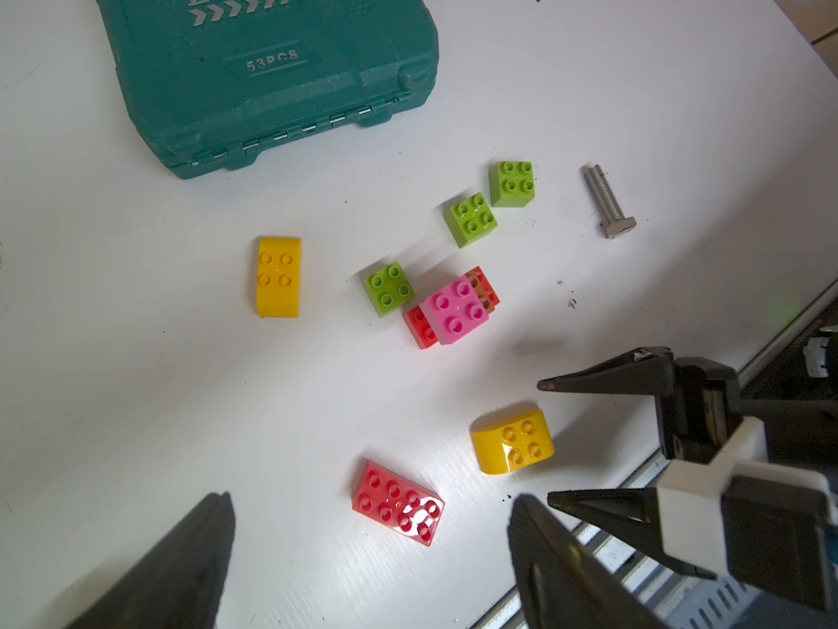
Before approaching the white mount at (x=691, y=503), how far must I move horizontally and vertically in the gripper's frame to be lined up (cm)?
Move the gripper 14.5 cm to the right and 5.5 cm down.
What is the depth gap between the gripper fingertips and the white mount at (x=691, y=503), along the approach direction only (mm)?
The white mount at (x=691, y=503): 43 mm.
